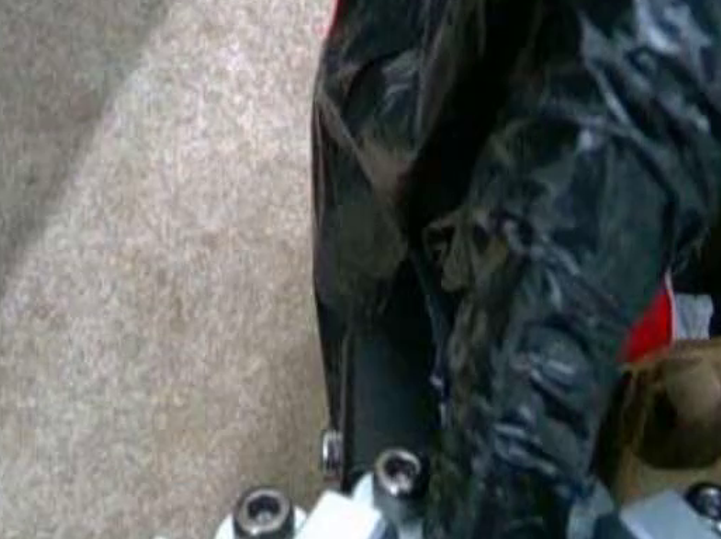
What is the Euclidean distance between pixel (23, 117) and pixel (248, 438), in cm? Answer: Approximately 24.6 cm.
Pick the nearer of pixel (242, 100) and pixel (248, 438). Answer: Pixel (248, 438) is nearer.
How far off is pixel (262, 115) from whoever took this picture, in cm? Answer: Looks like 54.9 cm.
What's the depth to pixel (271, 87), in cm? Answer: The camera is 56.7 cm from pixel (271, 87).
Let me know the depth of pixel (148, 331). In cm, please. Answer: 43.8 cm, roughly.
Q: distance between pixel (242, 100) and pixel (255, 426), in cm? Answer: About 21.7 cm apart.
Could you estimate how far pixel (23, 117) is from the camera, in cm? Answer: About 49.4 cm from the camera.
